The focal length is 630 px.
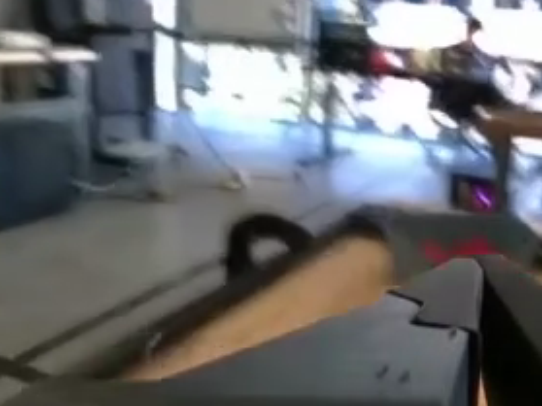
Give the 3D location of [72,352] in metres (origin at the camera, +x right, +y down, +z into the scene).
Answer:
(-0.613, 0.478, 2.232)

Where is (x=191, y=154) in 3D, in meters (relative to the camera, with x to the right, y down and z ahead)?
(-0.532, -0.347, 4.684)

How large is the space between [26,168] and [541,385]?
3.576m

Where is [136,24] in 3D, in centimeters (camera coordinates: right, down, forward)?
(-84.0, -116.6, 433.5)

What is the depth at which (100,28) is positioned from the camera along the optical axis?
4.153 meters

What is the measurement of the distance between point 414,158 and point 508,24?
1.177m

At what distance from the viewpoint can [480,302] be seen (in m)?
0.083

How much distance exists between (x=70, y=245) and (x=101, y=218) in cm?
39.6

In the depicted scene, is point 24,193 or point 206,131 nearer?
point 24,193

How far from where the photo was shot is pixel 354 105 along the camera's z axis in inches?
180.12

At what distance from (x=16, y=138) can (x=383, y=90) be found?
231.3cm

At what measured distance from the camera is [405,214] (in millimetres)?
692

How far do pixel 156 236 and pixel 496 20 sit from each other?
248.4 cm

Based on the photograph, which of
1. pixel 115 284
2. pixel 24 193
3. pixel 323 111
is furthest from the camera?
pixel 323 111

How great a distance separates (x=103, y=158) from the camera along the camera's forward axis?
429.9 cm

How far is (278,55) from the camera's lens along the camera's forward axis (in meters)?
4.789

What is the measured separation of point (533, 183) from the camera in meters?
2.982

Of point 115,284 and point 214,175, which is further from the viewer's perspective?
point 214,175

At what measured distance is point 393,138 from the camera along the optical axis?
4.469 metres

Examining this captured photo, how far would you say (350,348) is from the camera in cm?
6.9

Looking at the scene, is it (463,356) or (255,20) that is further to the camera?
(255,20)

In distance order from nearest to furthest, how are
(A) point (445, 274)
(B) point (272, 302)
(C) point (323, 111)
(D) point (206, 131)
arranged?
(A) point (445, 274) < (B) point (272, 302) < (C) point (323, 111) < (D) point (206, 131)

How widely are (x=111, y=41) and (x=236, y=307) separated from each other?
4053 millimetres
